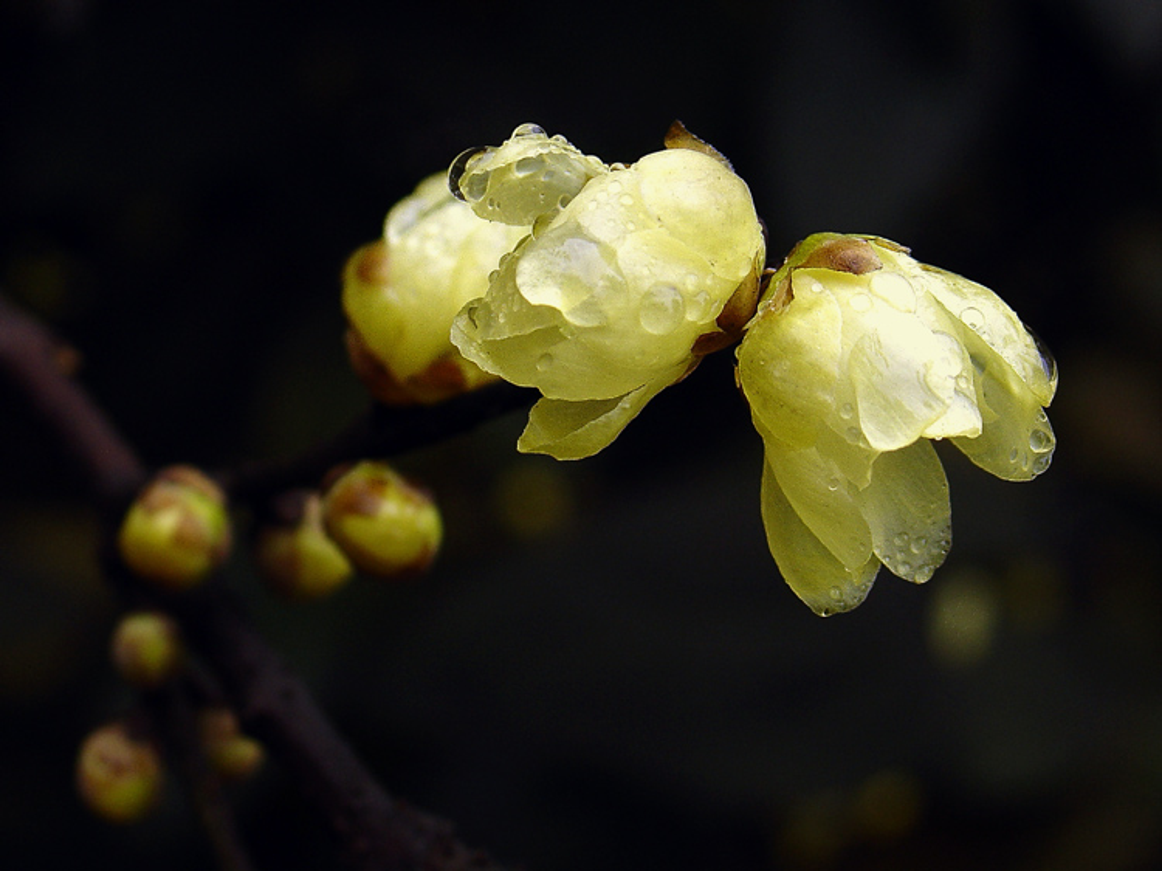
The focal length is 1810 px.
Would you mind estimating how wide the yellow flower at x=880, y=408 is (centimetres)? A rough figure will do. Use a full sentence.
The real width of the yellow flower at x=880, y=408 is roughly 2 cm.
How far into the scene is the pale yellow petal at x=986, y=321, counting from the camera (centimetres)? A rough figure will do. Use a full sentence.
In camera coordinates, the pale yellow petal at x=986, y=321 has a depth of 10 cm.
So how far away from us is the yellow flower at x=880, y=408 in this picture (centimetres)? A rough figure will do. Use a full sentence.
The camera sees the yellow flower at x=880, y=408 at a depth of 10 cm.
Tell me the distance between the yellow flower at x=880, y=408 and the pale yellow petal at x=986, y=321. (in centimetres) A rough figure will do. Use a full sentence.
Taking depth into account, the yellow flower at x=880, y=408 and the pale yellow petal at x=986, y=321 are 1 cm apart.
